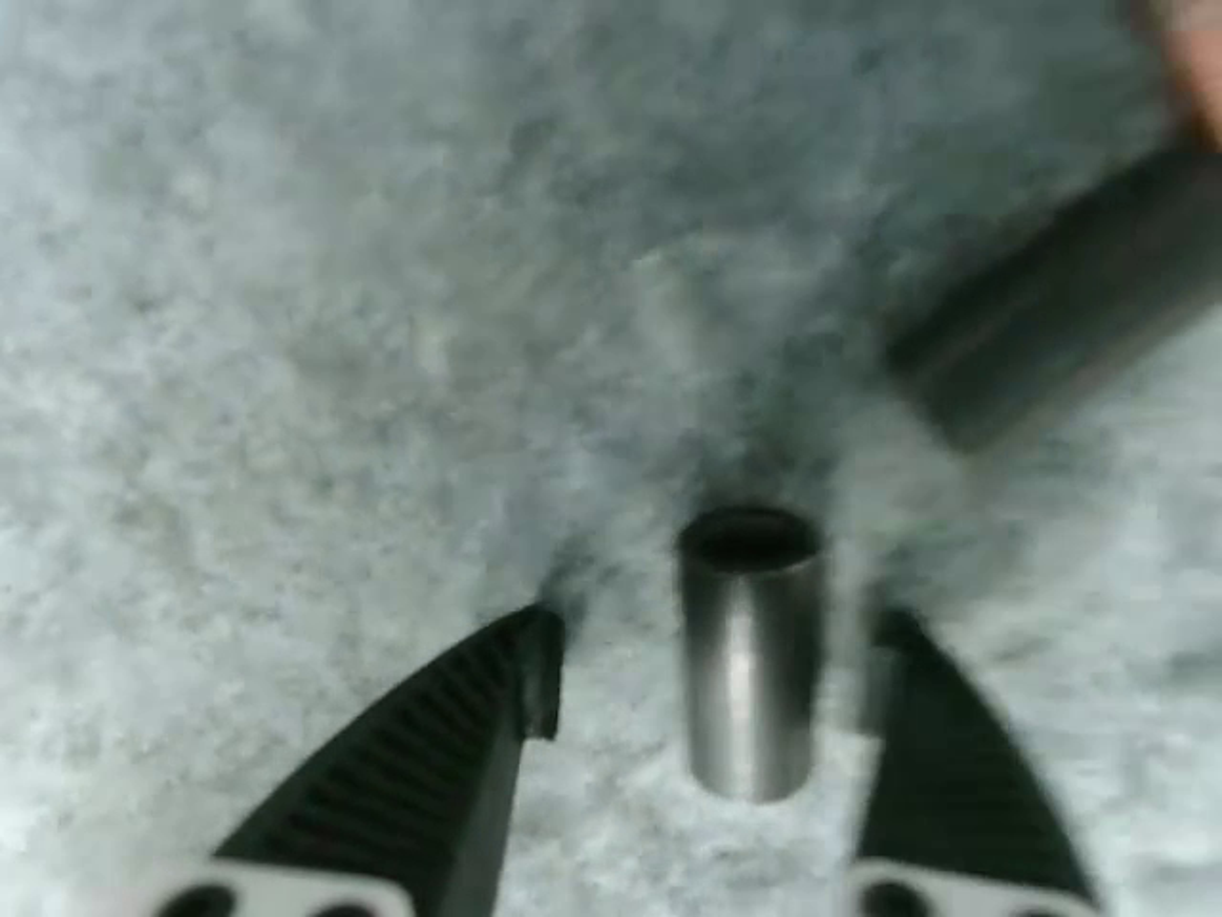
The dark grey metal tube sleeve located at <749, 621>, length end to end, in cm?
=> 4.2 centimeters.
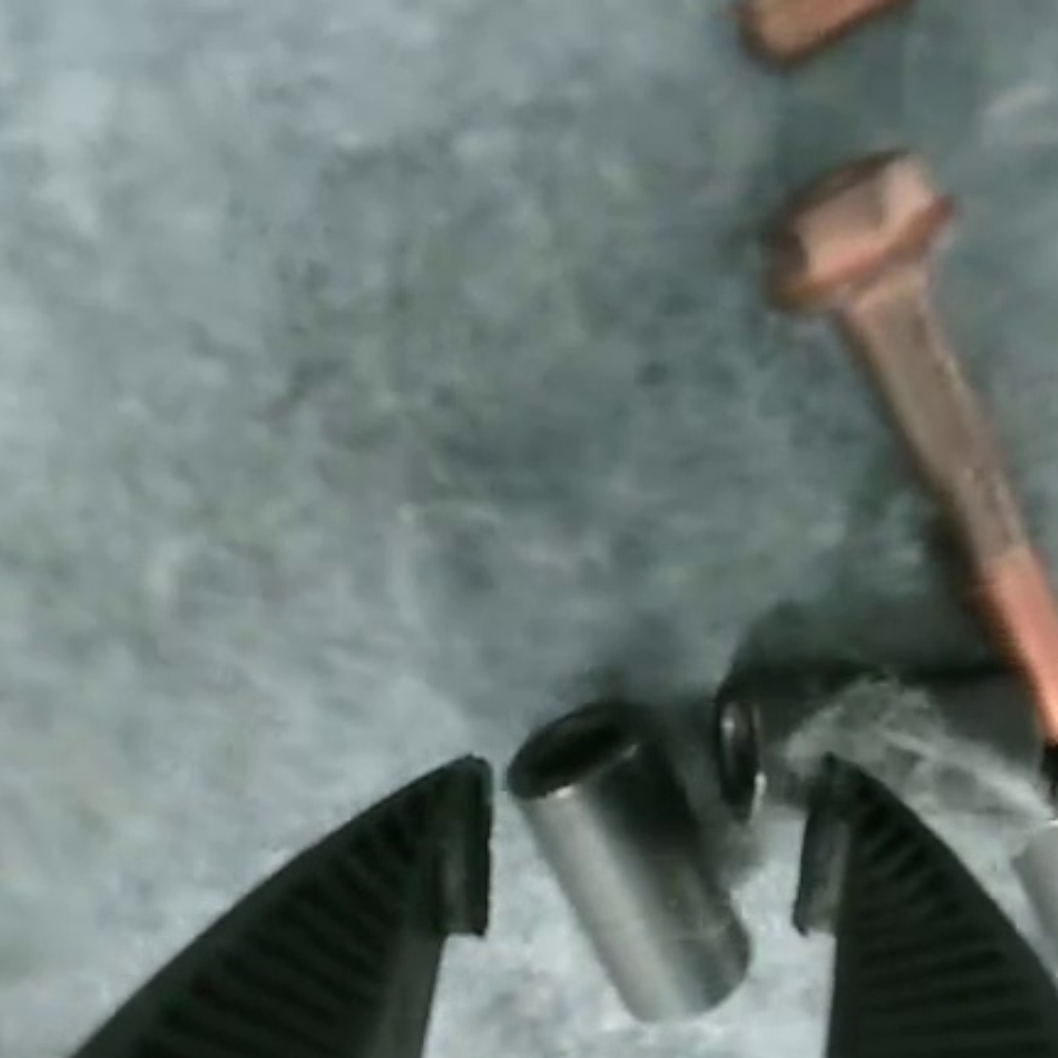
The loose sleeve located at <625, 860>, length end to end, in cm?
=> 3.9 centimeters.
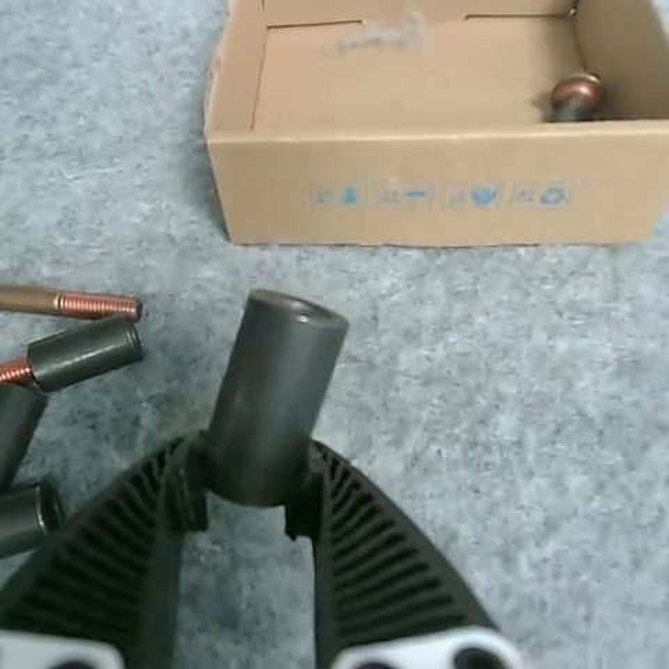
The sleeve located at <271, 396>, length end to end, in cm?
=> 3.8 centimeters.
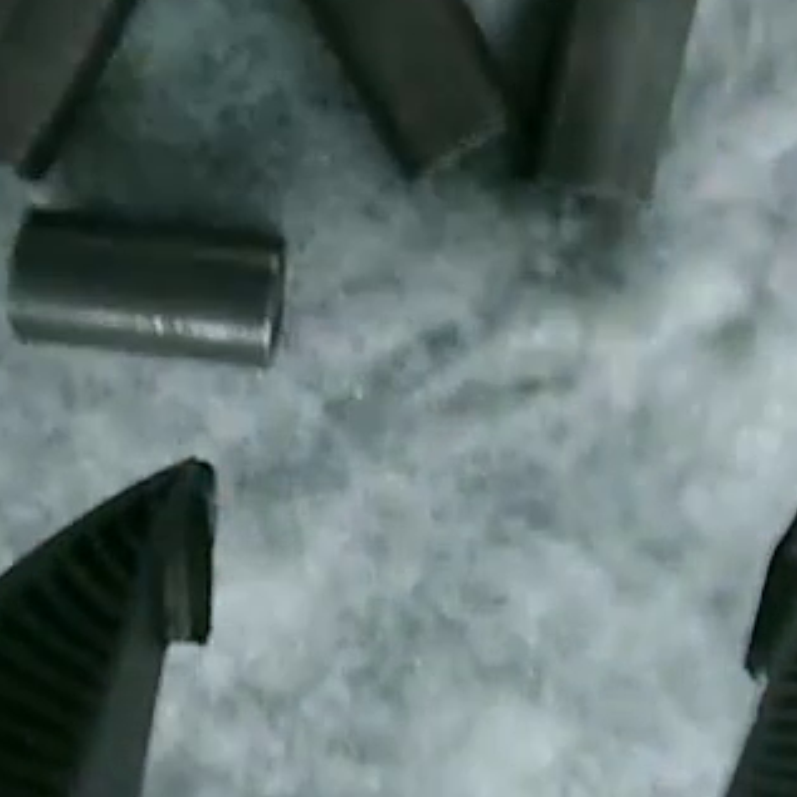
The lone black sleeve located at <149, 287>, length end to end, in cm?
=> 3.5 centimeters.
